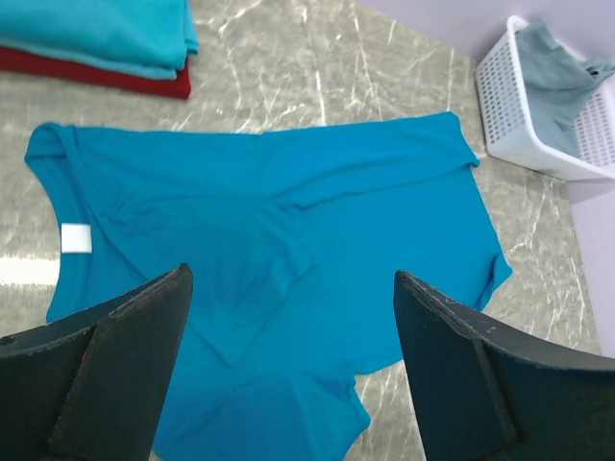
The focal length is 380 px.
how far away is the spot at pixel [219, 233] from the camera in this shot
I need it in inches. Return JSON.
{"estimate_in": 15.9}

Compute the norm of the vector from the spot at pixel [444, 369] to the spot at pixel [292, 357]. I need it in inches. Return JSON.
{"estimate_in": 13.4}

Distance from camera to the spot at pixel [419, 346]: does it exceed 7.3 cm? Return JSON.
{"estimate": true}

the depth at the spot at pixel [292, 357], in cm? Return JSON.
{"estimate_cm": 41.4}

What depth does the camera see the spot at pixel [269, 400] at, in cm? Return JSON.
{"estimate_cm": 39.0}

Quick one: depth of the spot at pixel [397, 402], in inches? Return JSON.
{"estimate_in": 18.5}

